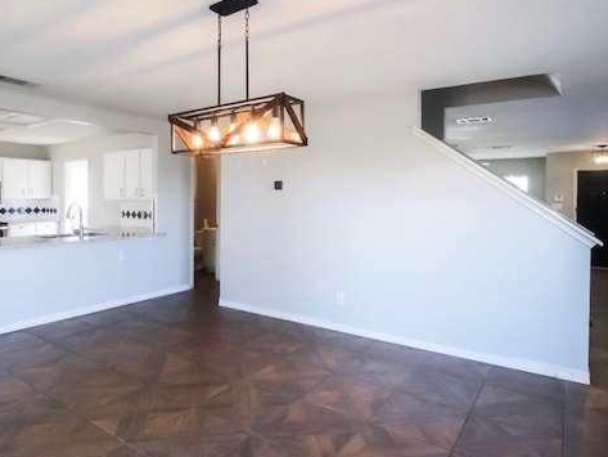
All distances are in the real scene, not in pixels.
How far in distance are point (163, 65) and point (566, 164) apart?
8719 mm

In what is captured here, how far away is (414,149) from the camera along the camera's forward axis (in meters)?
4.08

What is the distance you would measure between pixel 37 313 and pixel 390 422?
3853 mm

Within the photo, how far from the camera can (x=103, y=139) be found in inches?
282

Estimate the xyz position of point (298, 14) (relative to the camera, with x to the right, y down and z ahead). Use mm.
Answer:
(-33, -1245, 2437)

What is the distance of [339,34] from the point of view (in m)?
2.73

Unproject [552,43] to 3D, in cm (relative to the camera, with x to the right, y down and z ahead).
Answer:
(167, -125, 292)

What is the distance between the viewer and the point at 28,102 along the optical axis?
427cm

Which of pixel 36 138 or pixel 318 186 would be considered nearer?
pixel 318 186

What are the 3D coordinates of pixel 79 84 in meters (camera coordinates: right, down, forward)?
(-2.13, -1.37, 3.87)

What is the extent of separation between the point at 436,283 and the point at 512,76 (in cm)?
194

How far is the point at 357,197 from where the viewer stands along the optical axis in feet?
14.4

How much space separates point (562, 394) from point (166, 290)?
4.70 meters

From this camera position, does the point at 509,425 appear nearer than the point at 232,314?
Yes

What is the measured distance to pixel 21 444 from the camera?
235cm

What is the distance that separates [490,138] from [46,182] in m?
8.20

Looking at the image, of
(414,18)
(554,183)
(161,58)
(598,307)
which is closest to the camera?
(414,18)

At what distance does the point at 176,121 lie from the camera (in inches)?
108

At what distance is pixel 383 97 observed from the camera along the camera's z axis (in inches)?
165

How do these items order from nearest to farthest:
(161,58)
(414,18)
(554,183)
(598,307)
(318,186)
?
1. (414,18)
2. (161,58)
3. (318,186)
4. (598,307)
5. (554,183)

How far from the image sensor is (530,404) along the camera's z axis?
307 cm

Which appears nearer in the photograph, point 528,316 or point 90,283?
point 528,316

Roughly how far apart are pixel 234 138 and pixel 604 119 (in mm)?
5217
